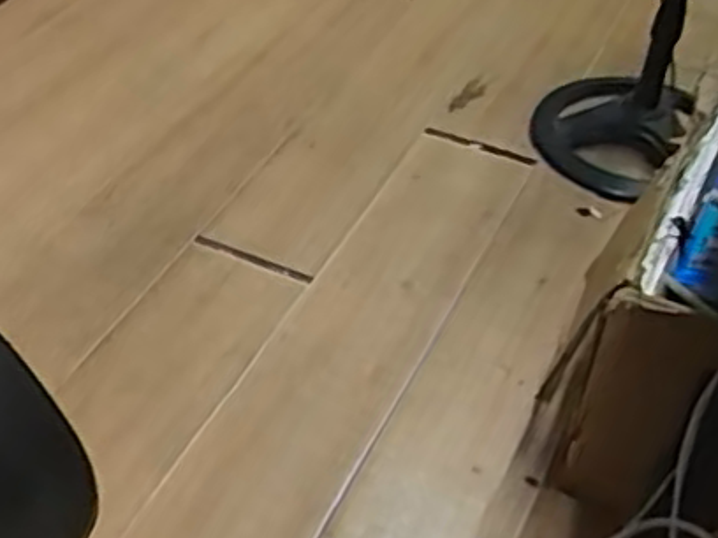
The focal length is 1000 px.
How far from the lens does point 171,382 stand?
1.194 meters

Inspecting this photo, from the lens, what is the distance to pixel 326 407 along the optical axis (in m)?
1.159

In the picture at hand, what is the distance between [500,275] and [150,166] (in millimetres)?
554

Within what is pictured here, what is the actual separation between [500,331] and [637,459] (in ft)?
0.946

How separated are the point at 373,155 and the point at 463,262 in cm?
31.1

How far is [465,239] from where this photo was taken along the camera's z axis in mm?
1376

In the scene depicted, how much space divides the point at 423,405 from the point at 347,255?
0.793ft

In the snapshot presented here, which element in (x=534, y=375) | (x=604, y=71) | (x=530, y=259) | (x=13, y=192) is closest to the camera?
(x=534, y=375)

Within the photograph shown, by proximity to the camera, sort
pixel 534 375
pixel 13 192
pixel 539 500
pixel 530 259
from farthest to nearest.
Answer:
pixel 13 192 → pixel 530 259 → pixel 534 375 → pixel 539 500

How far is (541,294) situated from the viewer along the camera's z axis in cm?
129.0

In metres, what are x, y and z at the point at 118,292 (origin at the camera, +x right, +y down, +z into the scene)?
(-0.318, 0.032, 1.313)

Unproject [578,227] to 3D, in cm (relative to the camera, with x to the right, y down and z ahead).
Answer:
(30.0, -5.7, 138.4)

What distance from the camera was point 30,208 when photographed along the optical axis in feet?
4.774

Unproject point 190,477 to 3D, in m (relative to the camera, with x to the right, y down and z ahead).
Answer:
(-0.184, 0.228, 1.088)

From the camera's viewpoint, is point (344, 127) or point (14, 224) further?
point (344, 127)

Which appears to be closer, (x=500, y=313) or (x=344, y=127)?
(x=500, y=313)

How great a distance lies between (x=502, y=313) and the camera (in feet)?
4.179

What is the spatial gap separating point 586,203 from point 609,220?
46mm

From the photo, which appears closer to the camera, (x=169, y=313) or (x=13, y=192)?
(x=169, y=313)

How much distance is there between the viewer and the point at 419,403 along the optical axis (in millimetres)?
1219

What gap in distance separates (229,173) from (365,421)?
1.643 feet

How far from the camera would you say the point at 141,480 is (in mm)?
1082

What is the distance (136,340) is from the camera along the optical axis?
48.45 inches
